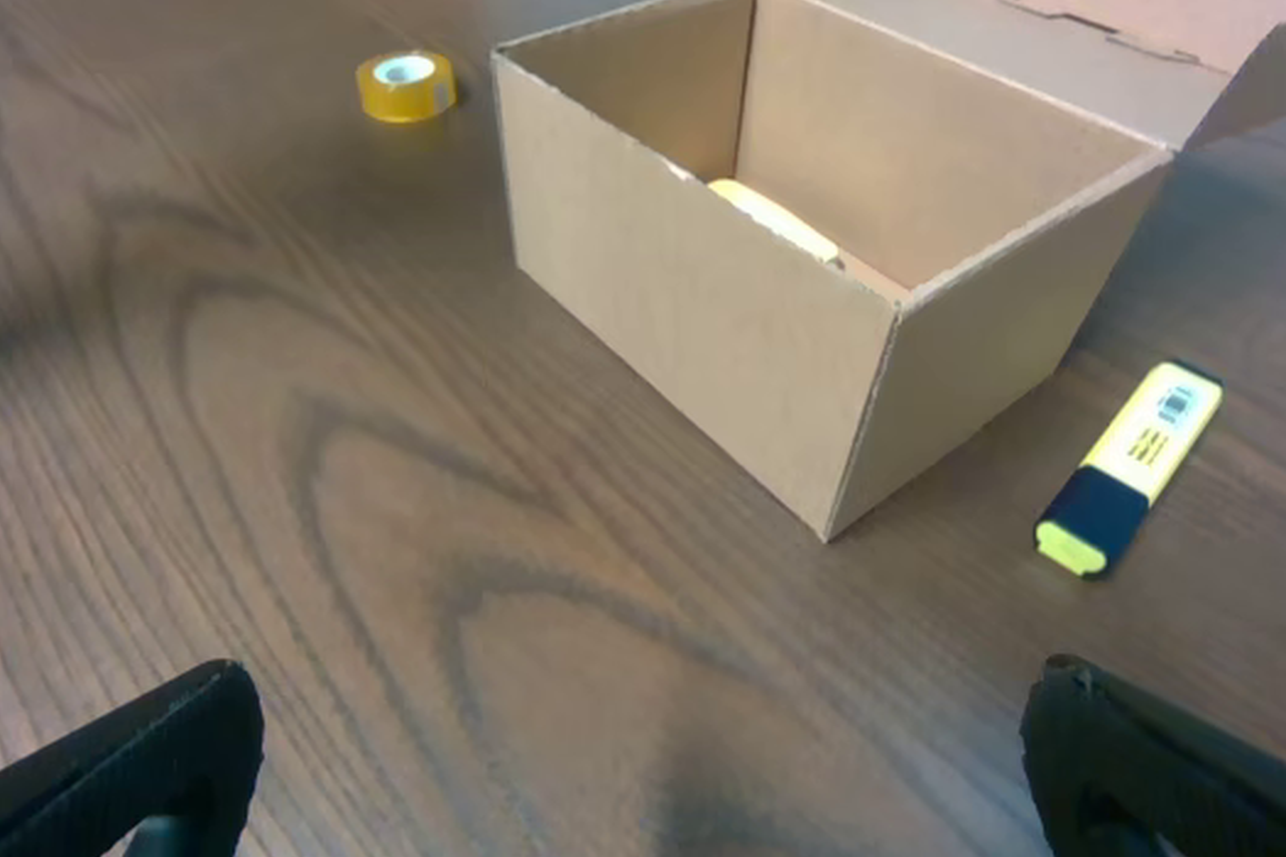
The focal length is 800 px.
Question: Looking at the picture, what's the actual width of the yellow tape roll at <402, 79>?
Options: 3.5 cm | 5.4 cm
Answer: 5.4 cm

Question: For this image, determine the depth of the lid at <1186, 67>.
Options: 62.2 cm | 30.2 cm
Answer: 30.2 cm

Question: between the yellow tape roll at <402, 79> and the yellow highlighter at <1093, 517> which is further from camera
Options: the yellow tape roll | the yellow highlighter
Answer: the yellow tape roll

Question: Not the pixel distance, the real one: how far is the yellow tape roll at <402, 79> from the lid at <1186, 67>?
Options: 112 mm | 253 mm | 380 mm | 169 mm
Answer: 380 mm

